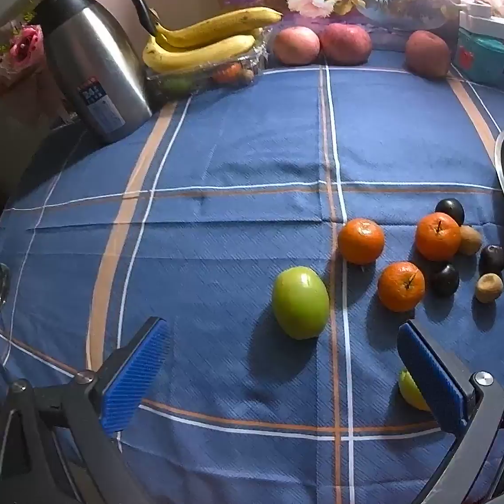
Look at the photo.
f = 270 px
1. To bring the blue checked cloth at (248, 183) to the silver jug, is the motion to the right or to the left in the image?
left
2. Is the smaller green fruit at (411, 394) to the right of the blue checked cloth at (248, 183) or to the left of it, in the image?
right
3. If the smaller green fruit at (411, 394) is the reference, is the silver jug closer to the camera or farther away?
farther
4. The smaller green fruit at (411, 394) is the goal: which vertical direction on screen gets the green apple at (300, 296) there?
down
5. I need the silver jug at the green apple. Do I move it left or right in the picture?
right
